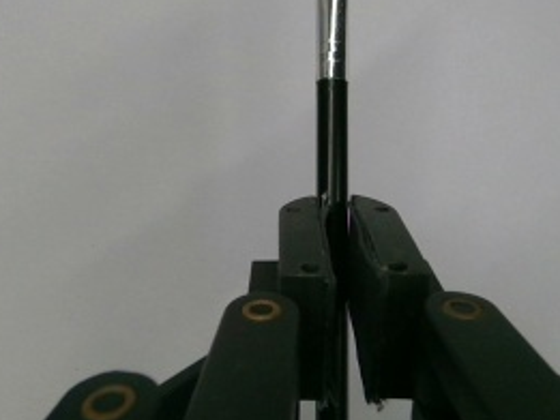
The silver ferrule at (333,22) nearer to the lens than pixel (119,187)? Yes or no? yes
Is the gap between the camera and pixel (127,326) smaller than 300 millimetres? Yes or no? yes
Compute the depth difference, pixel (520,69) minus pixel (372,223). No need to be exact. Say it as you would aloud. eighty-nine millimetres
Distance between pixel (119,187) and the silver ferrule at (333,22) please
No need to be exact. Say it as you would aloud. one hundred eight millimetres
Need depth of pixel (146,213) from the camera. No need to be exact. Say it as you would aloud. one hundred sixty-seven millimetres
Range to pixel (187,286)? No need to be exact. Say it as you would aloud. one hundred fifty-nine millimetres
